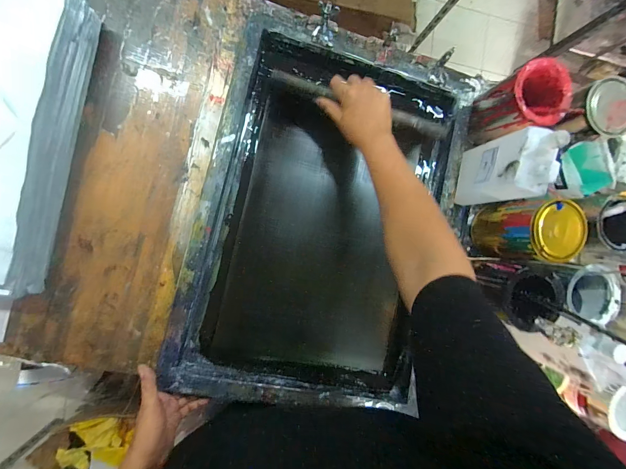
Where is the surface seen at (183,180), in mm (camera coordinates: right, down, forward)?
(-244, -102, 534)

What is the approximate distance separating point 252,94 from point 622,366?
0.721m

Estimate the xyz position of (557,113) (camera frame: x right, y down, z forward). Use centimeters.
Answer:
(42.1, -20.8, 48.5)

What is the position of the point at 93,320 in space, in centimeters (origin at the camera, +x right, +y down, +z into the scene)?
(-40.1, 15.8, 51.2)

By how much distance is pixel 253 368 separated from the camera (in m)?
0.489

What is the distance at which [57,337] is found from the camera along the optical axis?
1.665ft

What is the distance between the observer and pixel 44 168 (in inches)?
17.79

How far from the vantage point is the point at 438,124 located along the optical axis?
0.580 meters

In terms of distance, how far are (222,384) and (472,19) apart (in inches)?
77.29

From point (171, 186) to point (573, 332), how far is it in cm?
69.9

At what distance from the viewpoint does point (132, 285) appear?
0.520 metres

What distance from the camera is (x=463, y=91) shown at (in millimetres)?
560

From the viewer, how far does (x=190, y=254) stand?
1.489ft

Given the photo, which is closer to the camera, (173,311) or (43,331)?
(173,311)

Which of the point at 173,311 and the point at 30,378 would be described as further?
the point at 30,378

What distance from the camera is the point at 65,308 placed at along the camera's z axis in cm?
50.7

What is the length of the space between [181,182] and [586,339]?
0.719 m

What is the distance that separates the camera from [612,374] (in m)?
0.414

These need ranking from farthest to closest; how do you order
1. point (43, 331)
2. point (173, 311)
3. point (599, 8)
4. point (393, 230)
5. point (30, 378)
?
point (599, 8) → point (30, 378) → point (43, 331) → point (173, 311) → point (393, 230)

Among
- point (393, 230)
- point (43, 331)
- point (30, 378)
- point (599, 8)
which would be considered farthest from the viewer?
point (599, 8)

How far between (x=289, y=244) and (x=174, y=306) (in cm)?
22.1

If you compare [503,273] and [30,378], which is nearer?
[503,273]

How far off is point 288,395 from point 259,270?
0.716 feet
